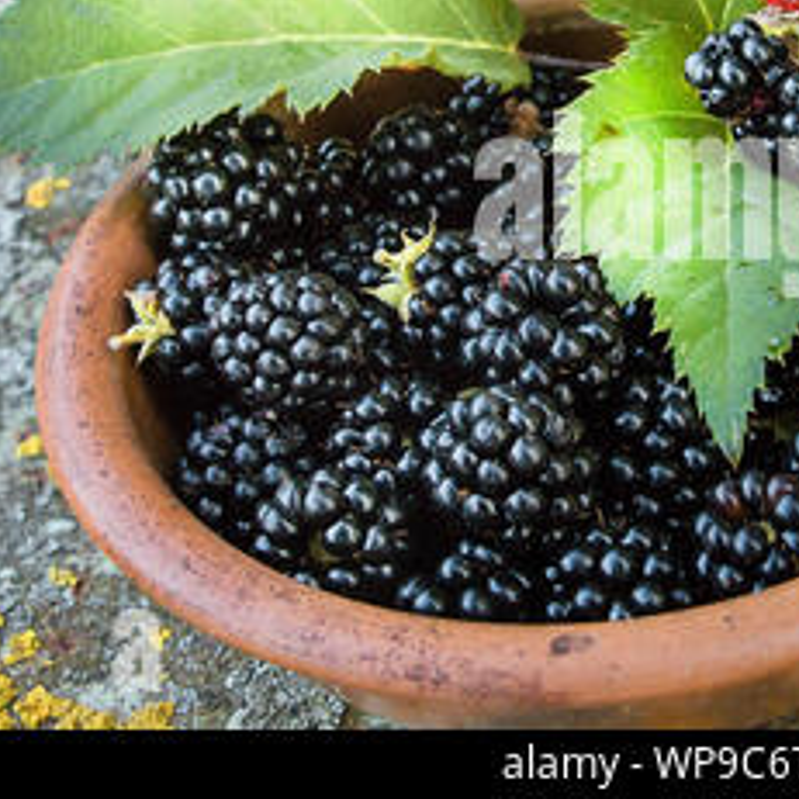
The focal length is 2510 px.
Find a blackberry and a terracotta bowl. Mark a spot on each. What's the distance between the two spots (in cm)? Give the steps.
Blackberry: at (506, 465), depth ~ 34.1 cm
Terracotta bowl: at (575, 662), depth ~ 32.4 cm
Offset across the image ~ 2.6 cm
Depth offset = 34.1 - 32.4 = 1.7 cm
Distance = sqrt(offset across the image**2 + depth offset**2) = sqrt(2.6**2 + 1.7**2) = 3.1 cm
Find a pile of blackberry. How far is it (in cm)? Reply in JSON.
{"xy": [534, 357], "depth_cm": 35.3}
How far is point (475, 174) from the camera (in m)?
0.393
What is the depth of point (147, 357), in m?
0.375
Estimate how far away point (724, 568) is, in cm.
34.6
